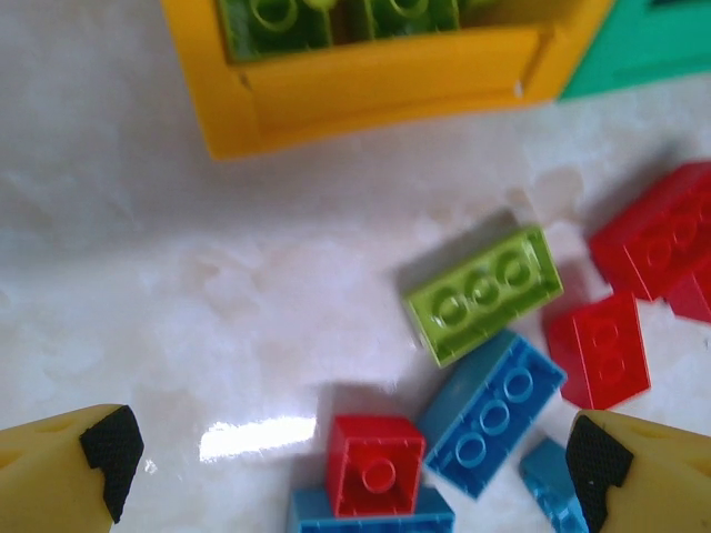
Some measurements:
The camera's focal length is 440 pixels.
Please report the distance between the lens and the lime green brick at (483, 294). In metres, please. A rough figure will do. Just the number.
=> 0.18
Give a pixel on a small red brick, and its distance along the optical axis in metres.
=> (376, 466), 0.17 meters
